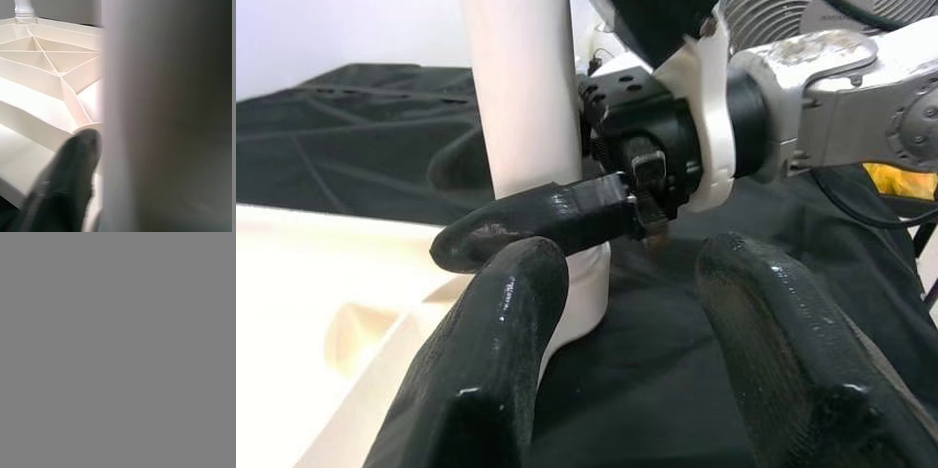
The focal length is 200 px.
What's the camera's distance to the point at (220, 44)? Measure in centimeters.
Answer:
11.2
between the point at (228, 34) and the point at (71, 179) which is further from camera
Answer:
point at (228, 34)
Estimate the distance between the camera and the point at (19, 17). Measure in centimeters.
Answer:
43.0
